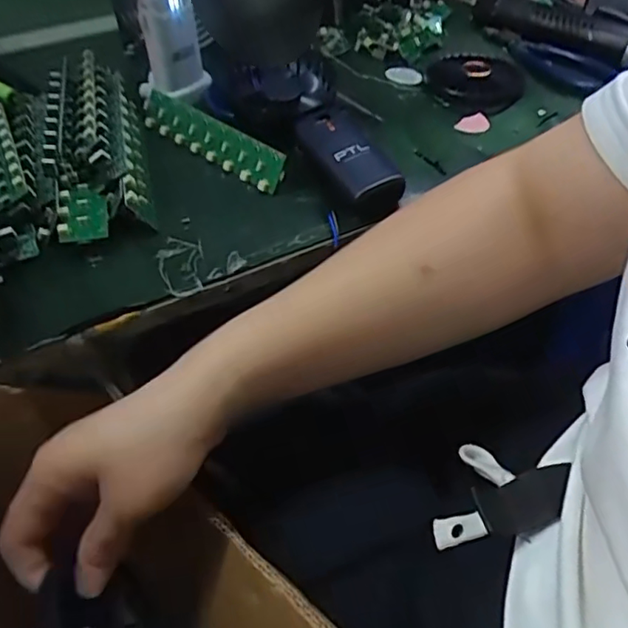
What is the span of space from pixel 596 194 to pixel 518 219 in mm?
47

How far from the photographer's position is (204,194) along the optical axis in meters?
0.424

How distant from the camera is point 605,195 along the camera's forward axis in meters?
0.328

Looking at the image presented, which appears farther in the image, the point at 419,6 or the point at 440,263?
the point at 419,6

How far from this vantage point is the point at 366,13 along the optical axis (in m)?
0.604

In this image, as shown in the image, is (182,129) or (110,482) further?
(182,129)

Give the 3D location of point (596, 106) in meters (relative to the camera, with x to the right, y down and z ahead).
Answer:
(0.147, -0.108, 0.302)

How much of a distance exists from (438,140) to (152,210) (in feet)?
0.768

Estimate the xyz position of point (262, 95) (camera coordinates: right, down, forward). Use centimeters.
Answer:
(-4.1, -17.4, 46.4)

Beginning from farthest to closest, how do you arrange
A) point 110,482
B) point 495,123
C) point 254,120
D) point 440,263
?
point 495,123 > point 254,120 > point 440,263 > point 110,482

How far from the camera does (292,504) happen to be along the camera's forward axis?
36.4cm

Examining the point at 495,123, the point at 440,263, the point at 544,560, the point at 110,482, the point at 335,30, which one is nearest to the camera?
the point at 544,560

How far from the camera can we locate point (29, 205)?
0.387 metres

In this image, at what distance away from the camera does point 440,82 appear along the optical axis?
52.9 cm

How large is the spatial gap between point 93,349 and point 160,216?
4.12 inches

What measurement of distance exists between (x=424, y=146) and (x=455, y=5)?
265mm

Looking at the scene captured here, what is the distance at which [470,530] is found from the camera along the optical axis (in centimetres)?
30.5

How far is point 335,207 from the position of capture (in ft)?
1.349

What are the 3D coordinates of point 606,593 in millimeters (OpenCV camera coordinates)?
(115, 110, 229)

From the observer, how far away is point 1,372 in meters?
0.331

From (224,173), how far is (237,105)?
0.062 meters

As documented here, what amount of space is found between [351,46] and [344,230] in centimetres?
27.2

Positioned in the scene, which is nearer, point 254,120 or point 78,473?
point 78,473
